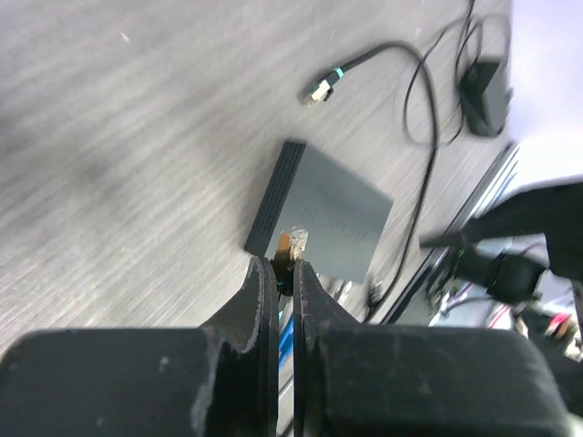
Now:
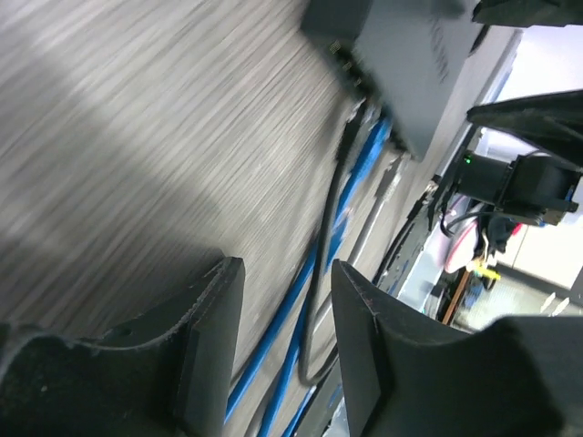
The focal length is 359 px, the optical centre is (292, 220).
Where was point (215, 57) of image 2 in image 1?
[221, 228]
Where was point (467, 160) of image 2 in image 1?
[462, 252]
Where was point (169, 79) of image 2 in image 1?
[202, 239]
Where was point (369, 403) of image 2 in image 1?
on the gripper
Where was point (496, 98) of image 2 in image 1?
[502, 197]
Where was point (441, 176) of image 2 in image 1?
[432, 265]
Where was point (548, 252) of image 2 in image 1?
out of view
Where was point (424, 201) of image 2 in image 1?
[414, 286]
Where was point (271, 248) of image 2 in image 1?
hidden
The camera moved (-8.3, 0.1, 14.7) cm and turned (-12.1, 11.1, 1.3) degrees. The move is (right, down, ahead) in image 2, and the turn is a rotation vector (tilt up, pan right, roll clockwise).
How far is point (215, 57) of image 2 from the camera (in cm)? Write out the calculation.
Match in image 1: (221, 228)
Lens distortion: small
Corrected for the turn = (221, 228) rotated by (12.1, -11.1, -1.3) degrees = (142, 152)
Disparity in y = 152 − 57 = 95 px
Pixels from centre = 152 − 220 = -68 px
Depth = (focal length × move down − pixels from centre × move ahead) ÷ disparity = (359 × 0.1 − (-68) × 14.7) ÷ 95 = (35.9 − (-999.6)) ÷ 95 = 1035.5 ÷ 95 = 10.9 cm
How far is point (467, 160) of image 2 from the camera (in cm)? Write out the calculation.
Match in image 1: (462, 252)
Lens distortion: small
Corrected for the turn = (462, 252) rotated by (12.1, -11.1, -1.3) degrees = (383, 173)
Disparity in x = 383 − 467 = -84 px
Pixels from centre = 383 − 292 = 91 px
Depth = (focal length × move right − pixels from centre × move ahead) ÷ disparity = (359 × (-8.3) − 91 × 14.7) ÷ (-84) = (-2979.7 − 1337.7) ÷ (-84) = -4317.4 ÷ (-84) = 51.4 cm
